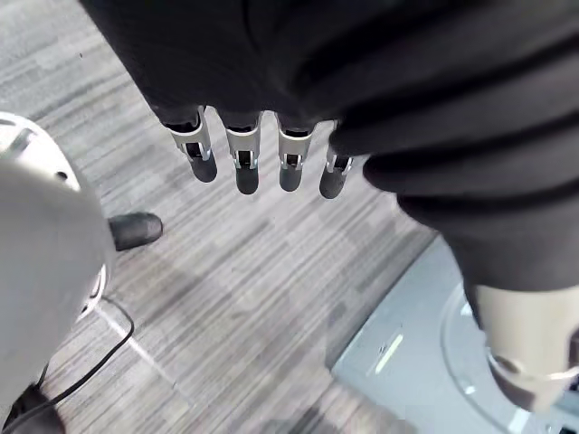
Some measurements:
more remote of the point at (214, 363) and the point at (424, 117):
point at (214, 363)
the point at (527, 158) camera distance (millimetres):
61
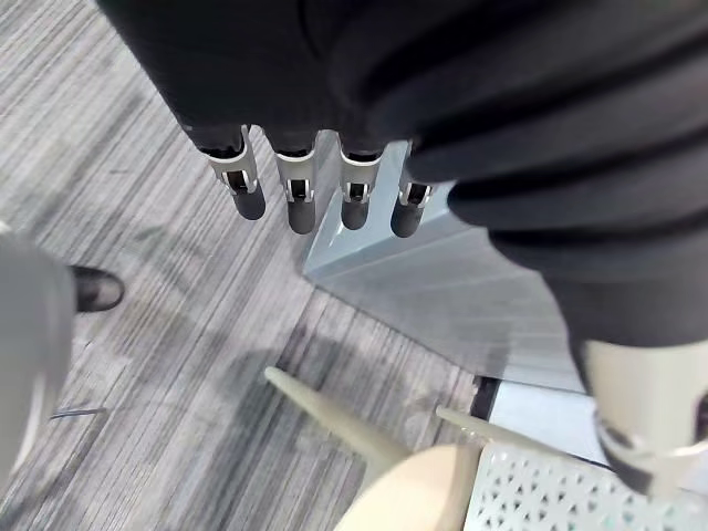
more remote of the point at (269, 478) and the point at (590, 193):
point at (269, 478)
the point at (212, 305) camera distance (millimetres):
565
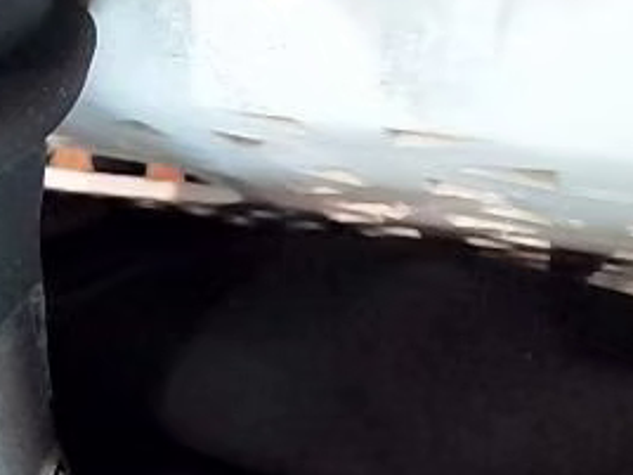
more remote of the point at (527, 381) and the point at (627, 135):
point at (527, 381)
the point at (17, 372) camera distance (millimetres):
75
